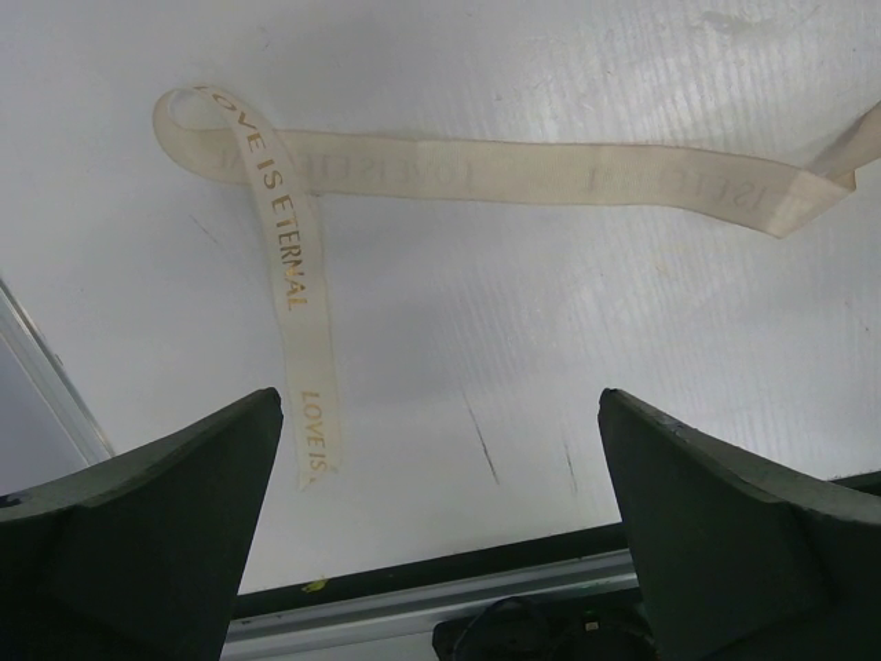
Operator: Tell me the distance from the viewpoint to the cream ribbon at [766, 196]. In cm, please. Answer in a sentence.
Robot: Seen from the camera, the cream ribbon at [766, 196] lies at a depth of 22.5cm.
Operator: Give me the side offset to the cream ribbon at [766, 196], measured from the fingertips. In cm, please. Answer in a sentence.
Robot: The side-to-side move that centers the gripper on the cream ribbon at [766, 196] is 13.7cm to the right.
